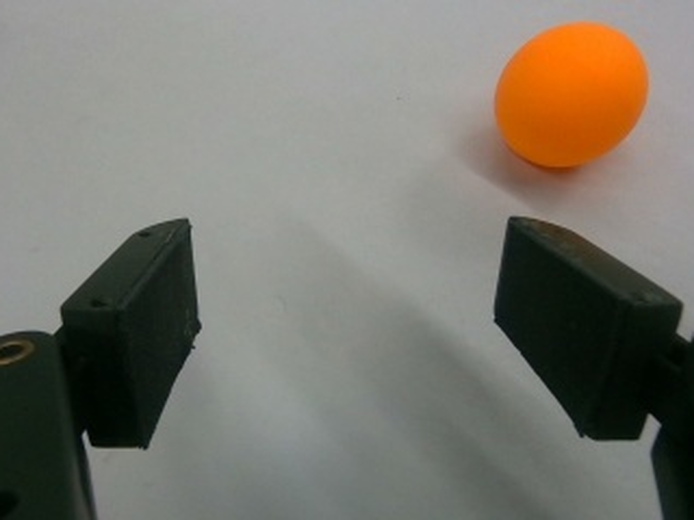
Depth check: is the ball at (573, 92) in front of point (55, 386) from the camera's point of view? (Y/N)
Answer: N
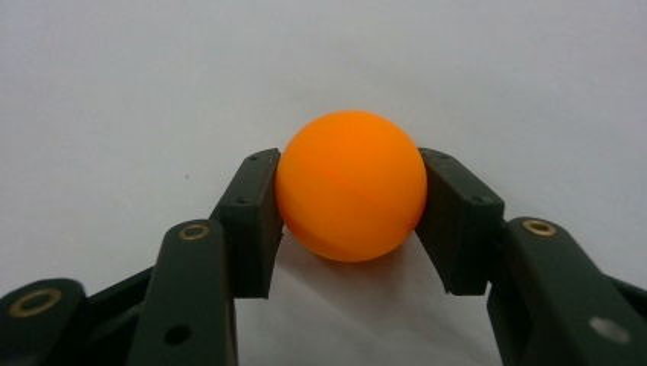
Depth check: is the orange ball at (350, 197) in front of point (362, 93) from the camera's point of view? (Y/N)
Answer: Y
